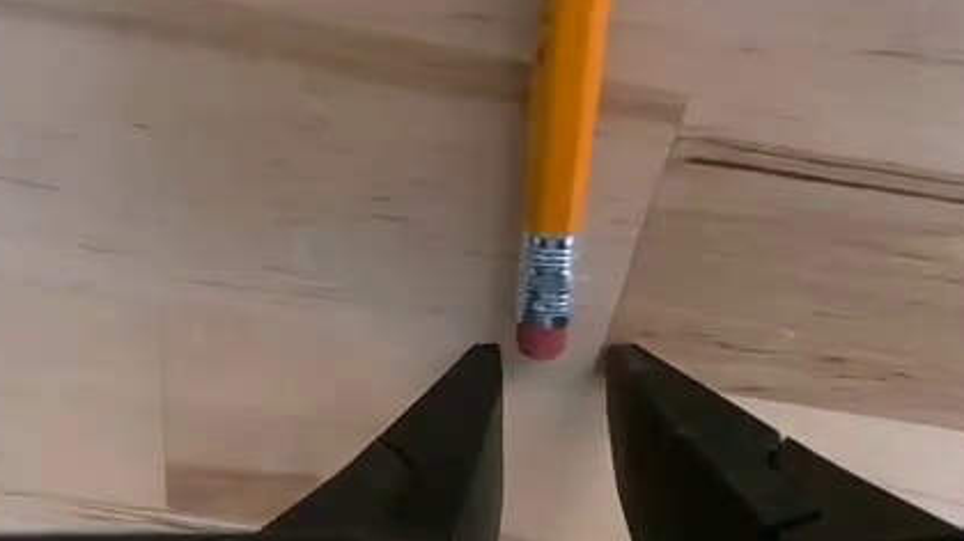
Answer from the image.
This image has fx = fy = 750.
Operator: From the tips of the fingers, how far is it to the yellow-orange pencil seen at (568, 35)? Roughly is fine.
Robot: 5 cm.
